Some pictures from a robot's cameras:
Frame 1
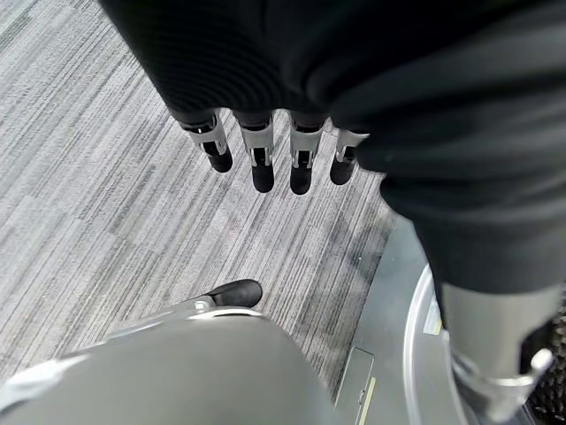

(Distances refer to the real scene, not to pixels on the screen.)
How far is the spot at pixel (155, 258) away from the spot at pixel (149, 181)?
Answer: 0.169 m
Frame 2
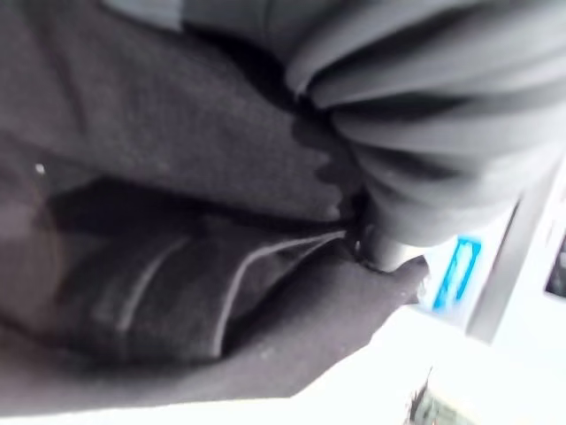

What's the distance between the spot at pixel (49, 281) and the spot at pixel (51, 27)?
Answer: 0.060 m
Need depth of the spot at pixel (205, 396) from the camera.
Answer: 0.078 m
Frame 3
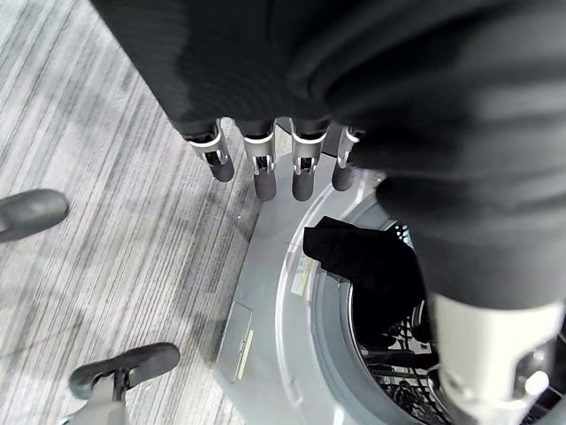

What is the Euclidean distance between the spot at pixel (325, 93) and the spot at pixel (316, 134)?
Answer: 0.064 m
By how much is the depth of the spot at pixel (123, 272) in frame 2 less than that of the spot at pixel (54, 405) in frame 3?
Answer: 0.427 m
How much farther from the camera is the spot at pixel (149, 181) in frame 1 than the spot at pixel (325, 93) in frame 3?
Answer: 0.534 m
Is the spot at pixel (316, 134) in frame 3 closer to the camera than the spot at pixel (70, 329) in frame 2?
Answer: no
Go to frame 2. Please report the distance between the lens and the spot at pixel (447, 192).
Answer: 0.075 m
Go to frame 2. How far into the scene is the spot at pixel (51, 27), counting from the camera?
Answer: 0.064 m
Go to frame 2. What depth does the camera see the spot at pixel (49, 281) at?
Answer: 0.067 m
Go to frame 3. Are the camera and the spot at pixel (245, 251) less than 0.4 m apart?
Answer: no
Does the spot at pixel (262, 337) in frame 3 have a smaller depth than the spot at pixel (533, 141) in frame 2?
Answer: no
